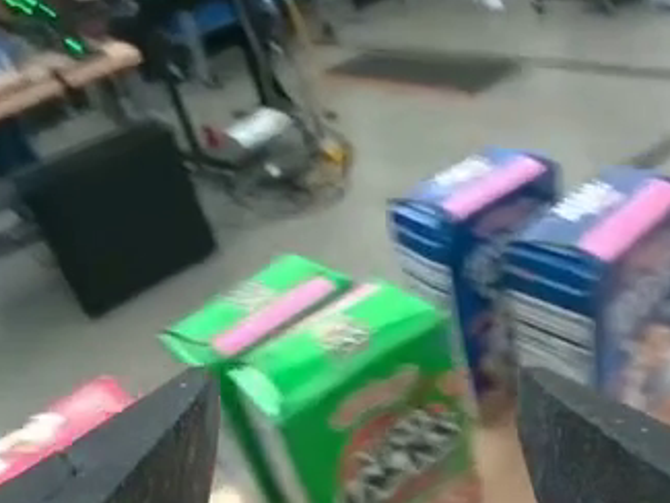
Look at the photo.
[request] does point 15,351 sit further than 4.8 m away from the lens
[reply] no
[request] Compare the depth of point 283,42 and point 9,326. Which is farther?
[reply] point 283,42
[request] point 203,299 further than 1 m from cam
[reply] yes
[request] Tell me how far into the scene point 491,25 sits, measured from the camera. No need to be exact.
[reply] 4.5 m
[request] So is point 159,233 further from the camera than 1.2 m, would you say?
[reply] yes
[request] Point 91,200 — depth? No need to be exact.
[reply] 2.4 m
